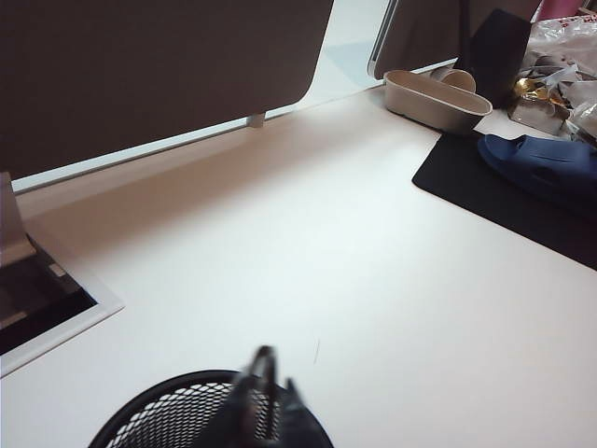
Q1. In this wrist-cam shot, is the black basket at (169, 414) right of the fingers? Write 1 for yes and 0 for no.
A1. 0

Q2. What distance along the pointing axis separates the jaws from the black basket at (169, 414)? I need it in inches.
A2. 1.7

